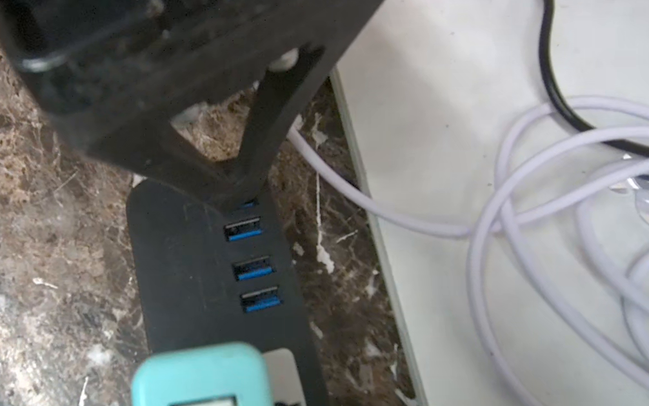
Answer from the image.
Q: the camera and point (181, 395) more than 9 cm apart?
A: No.
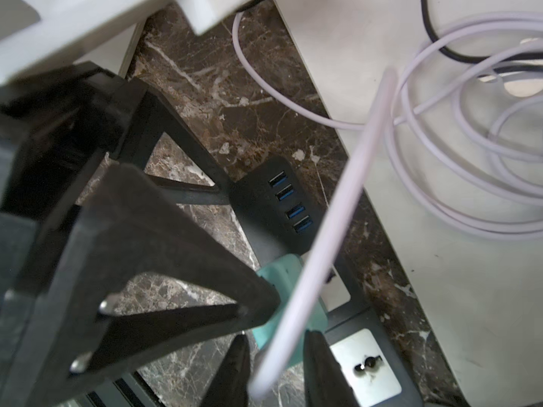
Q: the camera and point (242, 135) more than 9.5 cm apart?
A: Yes.
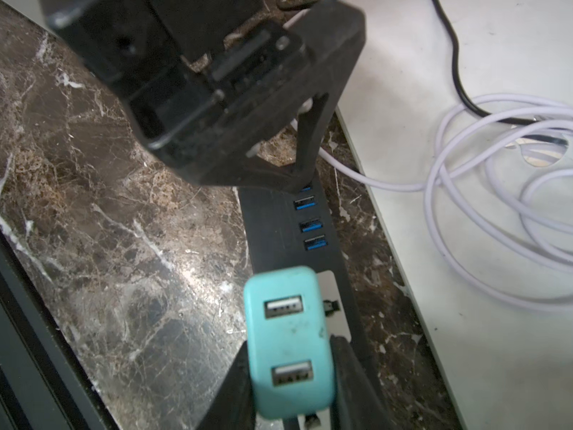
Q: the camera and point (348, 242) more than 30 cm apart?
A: No.
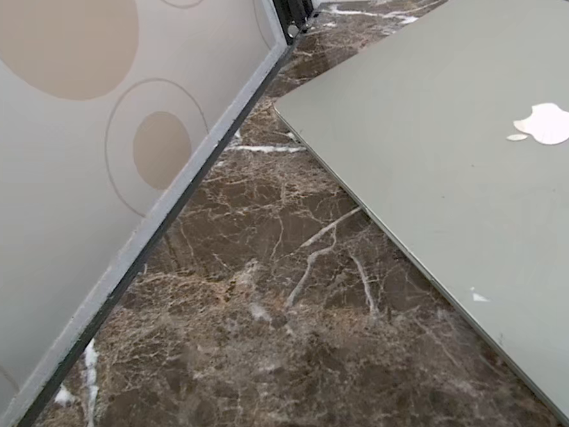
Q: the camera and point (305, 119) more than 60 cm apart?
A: No.
